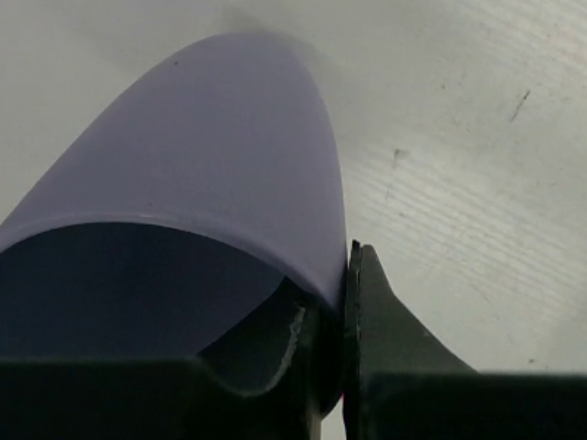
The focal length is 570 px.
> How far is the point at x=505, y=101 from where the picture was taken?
Looks like 21.4 centimetres.
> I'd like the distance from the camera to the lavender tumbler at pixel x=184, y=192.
10.4 centimetres.
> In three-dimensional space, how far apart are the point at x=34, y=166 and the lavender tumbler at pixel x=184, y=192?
I get 17.7 centimetres.
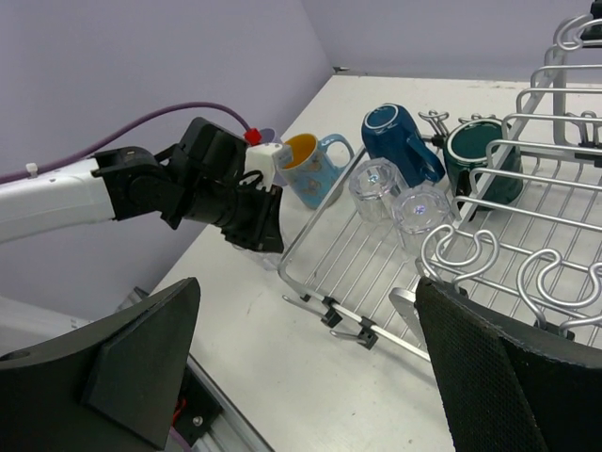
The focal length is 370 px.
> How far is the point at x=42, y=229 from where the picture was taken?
Looks like 35.9 centimetres.
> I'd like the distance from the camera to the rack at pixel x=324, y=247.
62.9 centimetres.
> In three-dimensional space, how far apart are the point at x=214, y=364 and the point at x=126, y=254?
I get 32.7 centimetres.
